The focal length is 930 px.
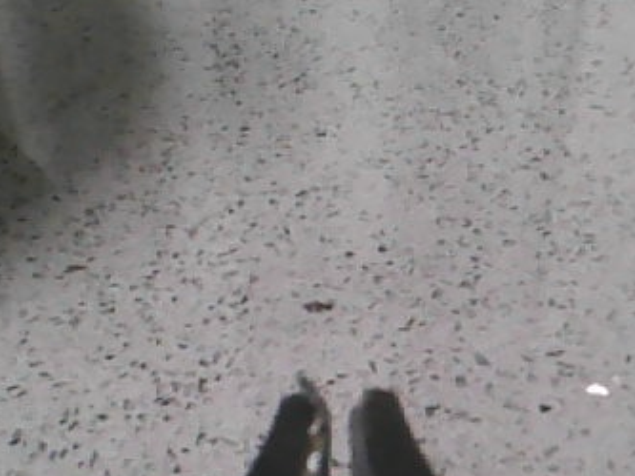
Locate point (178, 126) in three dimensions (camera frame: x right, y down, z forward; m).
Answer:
(-0.037, -0.030, 0.250)

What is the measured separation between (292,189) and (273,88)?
0.049 meters

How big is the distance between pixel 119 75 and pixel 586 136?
5.26 inches

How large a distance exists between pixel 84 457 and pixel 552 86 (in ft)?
0.535

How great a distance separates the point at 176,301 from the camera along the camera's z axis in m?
0.196

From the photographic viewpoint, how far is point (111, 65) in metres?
0.277

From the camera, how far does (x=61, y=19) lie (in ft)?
0.993

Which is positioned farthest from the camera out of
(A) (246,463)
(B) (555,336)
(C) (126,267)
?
(C) (126,267)

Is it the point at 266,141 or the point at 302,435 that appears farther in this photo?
the point at 266,141

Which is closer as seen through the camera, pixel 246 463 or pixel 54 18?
pixel 246 463

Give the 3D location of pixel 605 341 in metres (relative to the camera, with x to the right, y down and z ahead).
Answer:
(0.056, 0.020, 0.183)

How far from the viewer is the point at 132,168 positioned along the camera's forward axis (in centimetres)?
23.5

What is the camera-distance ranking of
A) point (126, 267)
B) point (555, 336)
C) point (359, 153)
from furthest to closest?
point (359, 153) → point (126, 267) → point (555, 336)

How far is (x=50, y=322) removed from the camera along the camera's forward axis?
7.60 inches

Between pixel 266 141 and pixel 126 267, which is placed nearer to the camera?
pixel 126 267

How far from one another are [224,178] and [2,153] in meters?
0.060

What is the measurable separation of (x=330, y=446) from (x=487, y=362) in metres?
0.087

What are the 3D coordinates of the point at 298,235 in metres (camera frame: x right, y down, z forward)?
(-0.004, -0.001, 0.213)

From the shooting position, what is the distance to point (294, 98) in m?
0.260

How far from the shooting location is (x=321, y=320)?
190 mm

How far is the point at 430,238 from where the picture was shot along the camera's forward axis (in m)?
0.210

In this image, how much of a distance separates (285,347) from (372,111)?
0.090m

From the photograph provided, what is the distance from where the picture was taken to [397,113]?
252mm
